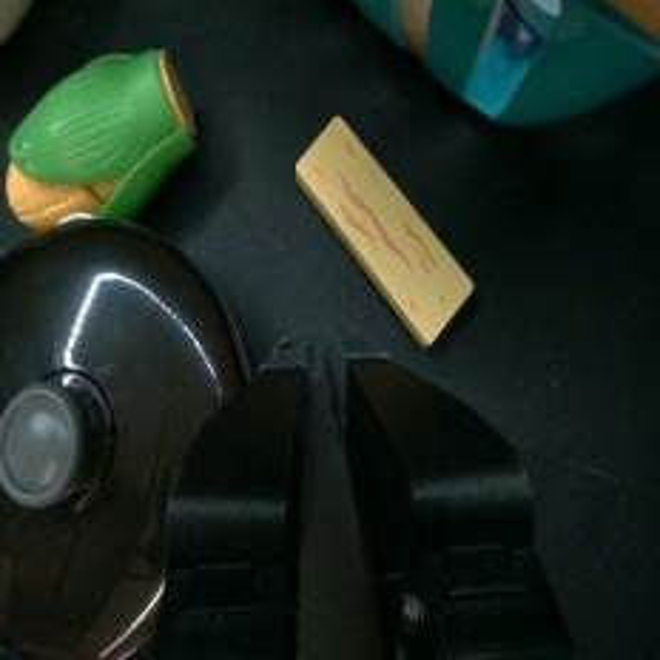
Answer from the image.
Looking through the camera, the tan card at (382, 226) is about 17 cm away.
